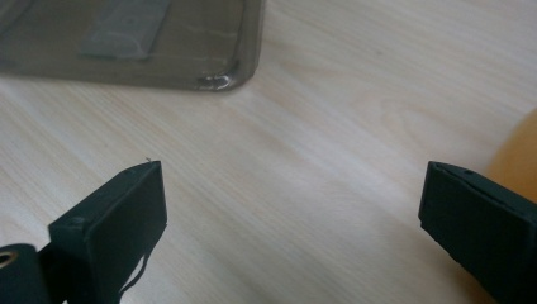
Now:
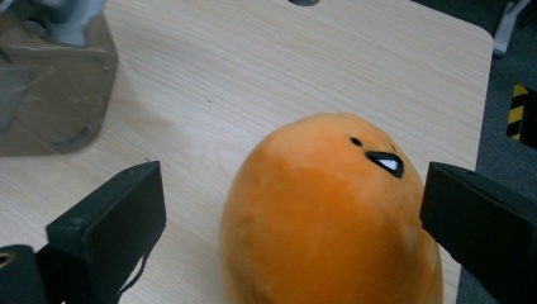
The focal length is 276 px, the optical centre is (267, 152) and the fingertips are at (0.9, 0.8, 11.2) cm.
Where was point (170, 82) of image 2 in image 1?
[327, 28]
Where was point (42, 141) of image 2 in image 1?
[185, 75]
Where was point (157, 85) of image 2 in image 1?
[312, 29]
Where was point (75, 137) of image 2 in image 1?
[224, 75]
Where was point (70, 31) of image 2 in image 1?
out of view
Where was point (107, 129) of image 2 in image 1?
[259, 71]
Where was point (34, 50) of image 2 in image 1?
out of view
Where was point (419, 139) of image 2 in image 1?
out of view
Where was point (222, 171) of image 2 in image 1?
[412, 138]
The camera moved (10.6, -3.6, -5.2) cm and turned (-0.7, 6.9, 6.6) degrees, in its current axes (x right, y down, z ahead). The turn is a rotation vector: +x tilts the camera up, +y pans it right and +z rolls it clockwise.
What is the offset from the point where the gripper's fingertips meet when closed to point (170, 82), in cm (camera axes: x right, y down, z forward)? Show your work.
Same point in image 1: (327, 28)
Lens distortion: small
Without the rotation = (327, 28) rotated by (0.7, -6.9, -6.6) degrees = (279, 22)
Disparity in x = 279 - 170 = 109 px
Pixels from centre = 279 - 267 = 12 px
Depth = (focal length × move right - pixels from centre × move ahead) / disparity = (276 × 10.6 - 12 × (-5.2)) / 109 = (2925.6 - (-62.4)) / 109 = 2988 / 109 = 27.4 cm
Right of the camera = (x - centre x) × depth / focal length = (170 - 267) × 27.4 / 276 = -9.6 cm
Down from the camera = (y - centre y) × depth / focal length = (82 - 152) × 27.4 / 276 = -6.9 cm
Offset = (right, down, depth) - fingertips = (-9.6, -6.9, 27.4) - (0.9, 0.8, 11.2) = (-10.5, -7.7, 16.2) cm
Between the fingers? no
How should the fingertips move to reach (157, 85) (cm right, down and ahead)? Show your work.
Same point in image 1: (312, 29)
Lens distortion: small
Without the rotation = (312, 29) rotated by (0.7, -6.9, -6.6) degrees = (264, 24)
Disparity in x = 264 - 157 = 107 px
Pixels from centre = 264 - 267 = -3 px
Depth = (focal length × move right - pixels from centre × move ahead) / disparity = (276 × 10.6 - (-3) × (-5.2)) / 107 = (2925.6 - 15.6) / 107 = 2910 / 107 = 27.2 cm
Right of the camera = (x - centre x) × depth / focal length = (157 - 267) × 27.2 / 276 = -10.8 cm
Down from the camera = (y - centre y) × depth / focal length = (85 - 152) × 27.2 / 276 = -6.6 cm
Offset = (right, down, depth) - fingertips = (-10.8, -6.6, 27.2) - (0.9, 0.8, 11.2) = (-11.7, -7.4, 16.0) cm
Between the fingers? no
